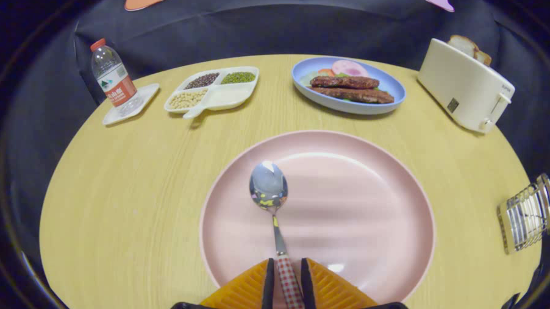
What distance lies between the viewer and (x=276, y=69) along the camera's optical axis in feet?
1.315

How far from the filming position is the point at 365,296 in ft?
0.228

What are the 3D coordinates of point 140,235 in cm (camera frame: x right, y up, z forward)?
(-15.7, -9.6, 16.4)

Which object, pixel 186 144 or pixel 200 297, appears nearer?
pixel 200 297

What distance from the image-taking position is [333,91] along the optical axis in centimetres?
27.0

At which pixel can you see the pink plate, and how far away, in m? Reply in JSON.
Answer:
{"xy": [362, 210], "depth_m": 0.165}

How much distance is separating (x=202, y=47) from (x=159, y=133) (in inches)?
17.28

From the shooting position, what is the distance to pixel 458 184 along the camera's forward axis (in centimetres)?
17.8

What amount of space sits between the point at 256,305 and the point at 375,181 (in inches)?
6.71

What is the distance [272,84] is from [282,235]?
0.304m

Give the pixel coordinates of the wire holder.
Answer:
(527,213)

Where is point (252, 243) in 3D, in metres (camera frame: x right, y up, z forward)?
(-0.021, -0.085, 0.149)

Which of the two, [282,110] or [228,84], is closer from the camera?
[282,110]

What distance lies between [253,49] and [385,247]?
658 mm

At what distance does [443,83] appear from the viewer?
27.0 cm

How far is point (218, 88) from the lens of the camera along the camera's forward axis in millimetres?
321

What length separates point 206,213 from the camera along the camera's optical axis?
0.149m

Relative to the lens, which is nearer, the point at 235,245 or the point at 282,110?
the point at 235,245

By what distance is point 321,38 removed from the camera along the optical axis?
50.8 centimetres
